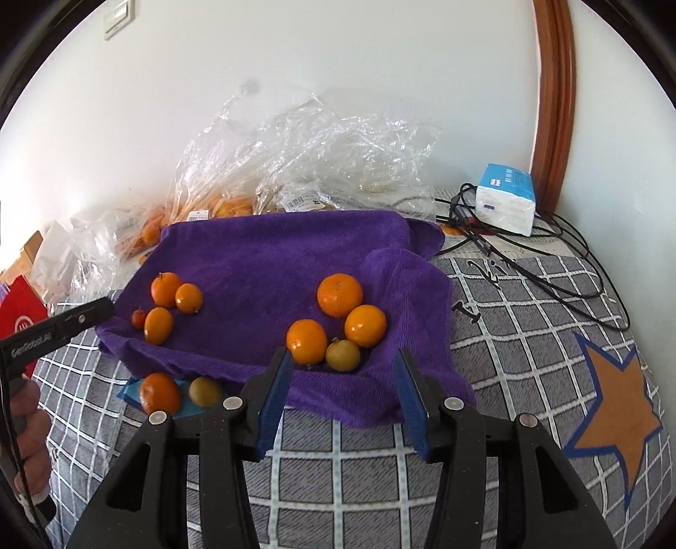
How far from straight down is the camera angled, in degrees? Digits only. 48
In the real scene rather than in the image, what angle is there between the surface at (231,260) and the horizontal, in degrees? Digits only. 1
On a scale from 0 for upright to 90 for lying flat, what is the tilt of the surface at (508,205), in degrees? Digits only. 4
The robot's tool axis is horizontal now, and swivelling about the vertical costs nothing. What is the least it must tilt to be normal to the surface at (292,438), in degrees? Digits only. 90
